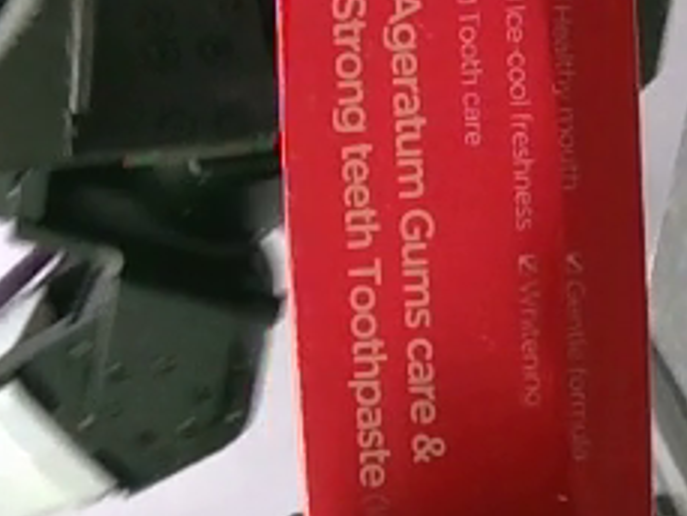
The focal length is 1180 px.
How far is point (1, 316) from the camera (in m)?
0.36
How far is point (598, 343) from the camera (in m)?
0.12
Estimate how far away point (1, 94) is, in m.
0.19
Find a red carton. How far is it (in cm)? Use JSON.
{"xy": [457, 19], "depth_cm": 12.3}
